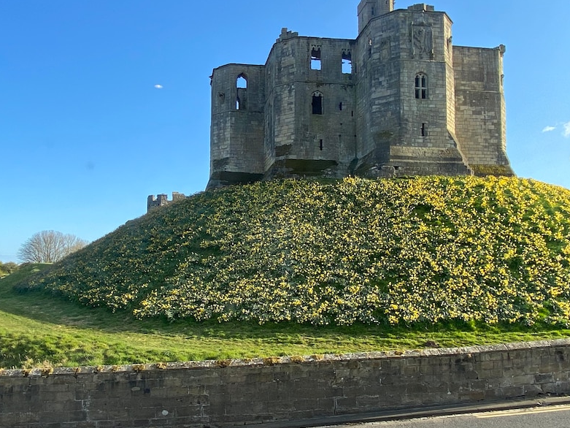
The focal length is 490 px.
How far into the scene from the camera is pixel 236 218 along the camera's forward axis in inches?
1053

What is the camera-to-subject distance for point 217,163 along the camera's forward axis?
133ft

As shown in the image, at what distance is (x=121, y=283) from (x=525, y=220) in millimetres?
19205

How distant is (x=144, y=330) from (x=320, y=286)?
6.59 meters

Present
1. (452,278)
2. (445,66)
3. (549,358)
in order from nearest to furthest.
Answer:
(549,358)
(452,278)
(445,66)

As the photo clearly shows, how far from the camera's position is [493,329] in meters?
15.2

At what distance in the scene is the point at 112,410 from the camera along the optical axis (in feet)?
32.6

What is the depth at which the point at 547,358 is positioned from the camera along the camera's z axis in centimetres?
1168

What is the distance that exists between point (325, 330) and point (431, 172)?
1941 centimetres

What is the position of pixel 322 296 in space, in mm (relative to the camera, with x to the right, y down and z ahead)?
(1330, 2976, 17485)

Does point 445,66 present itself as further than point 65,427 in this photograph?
Yes

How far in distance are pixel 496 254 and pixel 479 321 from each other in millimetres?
5526

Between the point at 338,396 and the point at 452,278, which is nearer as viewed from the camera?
the point at 338,396

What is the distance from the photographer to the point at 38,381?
9.97 meters

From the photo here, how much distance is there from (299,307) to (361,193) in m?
12.2

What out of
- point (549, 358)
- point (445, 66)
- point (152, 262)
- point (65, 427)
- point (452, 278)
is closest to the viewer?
point (65, 427)

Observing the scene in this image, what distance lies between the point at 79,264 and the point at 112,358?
16318 millimetres

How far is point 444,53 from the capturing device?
33.2m

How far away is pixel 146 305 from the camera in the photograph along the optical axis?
60.5 feet

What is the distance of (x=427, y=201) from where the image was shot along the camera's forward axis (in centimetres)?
2572

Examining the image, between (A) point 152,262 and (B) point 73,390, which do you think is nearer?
(B) point 73,390

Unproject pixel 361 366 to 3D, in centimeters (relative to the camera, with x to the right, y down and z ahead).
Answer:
(167, 337, 1079)

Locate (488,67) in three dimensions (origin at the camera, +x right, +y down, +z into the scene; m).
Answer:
(14.61, -10.55, 36.83)
